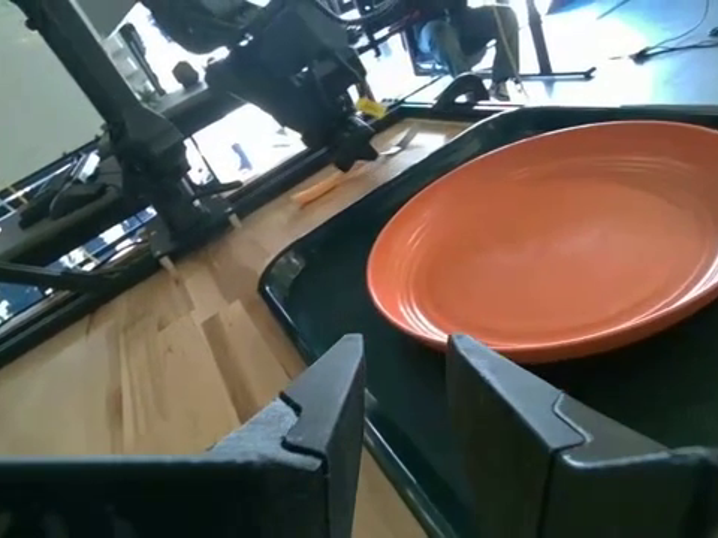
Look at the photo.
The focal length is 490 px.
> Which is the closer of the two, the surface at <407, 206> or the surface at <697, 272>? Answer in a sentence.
Looking at the surface at <407, 206> and the surface at <697, 272>, what sits nearer the lens is the surface at <697, 272>.
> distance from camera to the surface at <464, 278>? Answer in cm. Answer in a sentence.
Judging by eye, the surface at <464, 278> is 35.6 cm from the camera.
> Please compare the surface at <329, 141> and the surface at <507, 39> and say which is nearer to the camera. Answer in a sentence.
From the camera's viewpoint, the closer of the surface at <329, 141> and the surface at <507, 39> is the surface at <329, 141>.
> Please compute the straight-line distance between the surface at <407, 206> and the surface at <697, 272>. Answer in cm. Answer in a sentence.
Going straight from the surface at <407, 206> to the surface at <697, 272> covers 20.7 cm.
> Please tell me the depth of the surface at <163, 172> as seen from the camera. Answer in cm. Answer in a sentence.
The surface at <163, 172> lies at roughly 62.2 cm from the camera.
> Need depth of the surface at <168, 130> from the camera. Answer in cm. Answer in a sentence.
The distance from the camera to the surface at <168, 130> is 62.2 cm.
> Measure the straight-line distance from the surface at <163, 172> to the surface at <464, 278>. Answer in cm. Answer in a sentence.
Between the surface at <163, 172> and the surface at <464, 278>, the distance is 44.2 cm.
